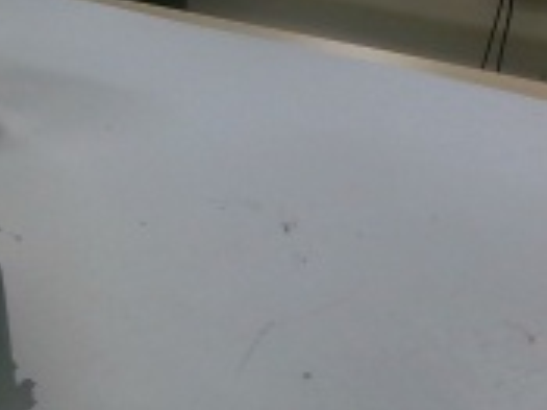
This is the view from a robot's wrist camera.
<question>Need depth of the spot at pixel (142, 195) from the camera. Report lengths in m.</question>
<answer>Somewhere near 0.298 meters.</answer>
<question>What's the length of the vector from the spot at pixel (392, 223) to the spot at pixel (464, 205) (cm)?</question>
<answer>roughly 3.9 centimeters</answer>
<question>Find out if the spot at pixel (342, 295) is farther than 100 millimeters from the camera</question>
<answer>Yes.</answer>
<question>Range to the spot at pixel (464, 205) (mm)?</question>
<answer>About 301 millimeters.</answer>
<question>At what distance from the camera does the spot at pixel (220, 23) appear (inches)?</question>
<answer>The camera is 25.6 inches from the spot at pixel (220, 23).</answer>
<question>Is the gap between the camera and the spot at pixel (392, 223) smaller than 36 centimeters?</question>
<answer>Yes.</answer>
